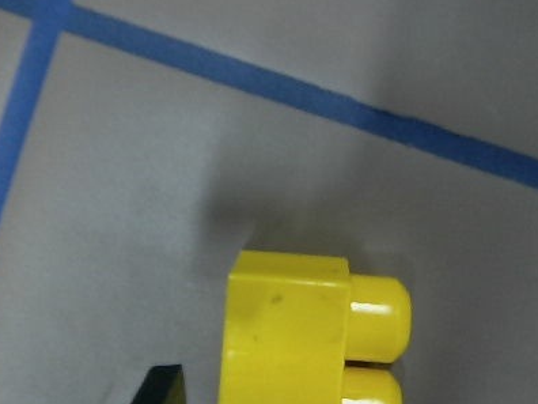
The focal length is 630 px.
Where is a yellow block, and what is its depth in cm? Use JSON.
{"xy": [303, 316], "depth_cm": 19.1}
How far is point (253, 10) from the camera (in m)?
0.21
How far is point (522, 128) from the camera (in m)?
0.22
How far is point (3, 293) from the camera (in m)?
0.22
